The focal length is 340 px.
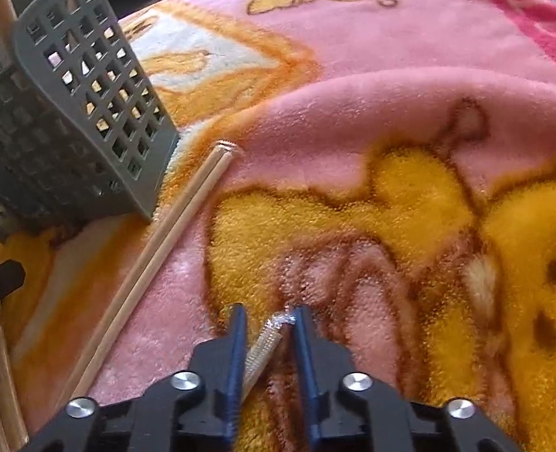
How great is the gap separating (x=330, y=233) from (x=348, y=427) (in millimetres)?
81

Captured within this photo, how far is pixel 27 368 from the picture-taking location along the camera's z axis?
0.142 m

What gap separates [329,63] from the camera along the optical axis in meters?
0.201

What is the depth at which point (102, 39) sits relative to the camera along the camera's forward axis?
13.3 centimetres

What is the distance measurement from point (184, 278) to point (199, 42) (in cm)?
23.7

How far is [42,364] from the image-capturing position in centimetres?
14.0

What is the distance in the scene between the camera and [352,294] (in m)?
0.120

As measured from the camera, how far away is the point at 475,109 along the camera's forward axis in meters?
0.138

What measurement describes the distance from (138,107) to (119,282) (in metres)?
0.093

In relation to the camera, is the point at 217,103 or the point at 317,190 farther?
the point at 217,103

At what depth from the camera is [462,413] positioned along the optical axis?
2.50 inches

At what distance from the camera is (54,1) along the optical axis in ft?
0.320

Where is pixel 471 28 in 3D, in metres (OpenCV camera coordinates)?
(0.142, -0.144, 0.190)

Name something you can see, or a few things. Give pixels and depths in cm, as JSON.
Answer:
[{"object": "blanket", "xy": [523, 99], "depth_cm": 12.9}, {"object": "grey perforated utensil holder", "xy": [72, 126], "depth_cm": 11.9}]

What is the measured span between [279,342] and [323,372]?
0.117 ft

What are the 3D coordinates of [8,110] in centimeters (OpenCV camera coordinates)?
(-11.7, -5.1, 10.9)

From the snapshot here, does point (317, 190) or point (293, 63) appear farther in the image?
point (293, 63)

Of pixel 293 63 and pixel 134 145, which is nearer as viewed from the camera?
pixel 134 145
